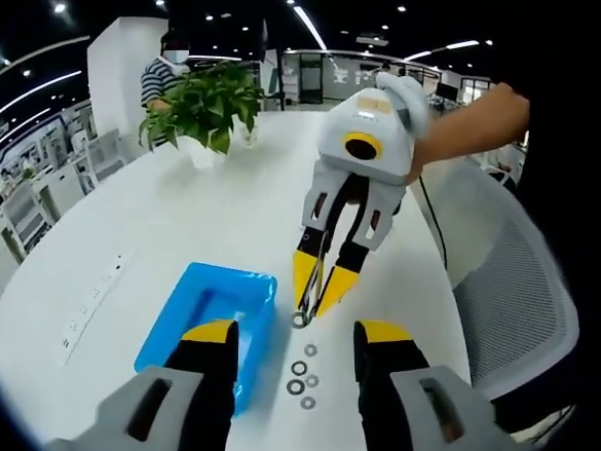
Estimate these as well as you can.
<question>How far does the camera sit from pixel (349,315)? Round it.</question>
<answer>around 26 centimeters</answer>
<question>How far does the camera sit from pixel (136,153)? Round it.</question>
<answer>around 213 centimeters</answer>
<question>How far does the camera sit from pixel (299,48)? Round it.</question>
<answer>around 438 centimeters</answer>
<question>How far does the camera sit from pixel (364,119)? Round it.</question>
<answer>around 12 centimeters</answer>
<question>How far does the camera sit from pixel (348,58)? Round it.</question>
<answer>around 434 centimeters</answer>
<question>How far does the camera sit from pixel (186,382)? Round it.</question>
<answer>around 5 centimeters</answer>
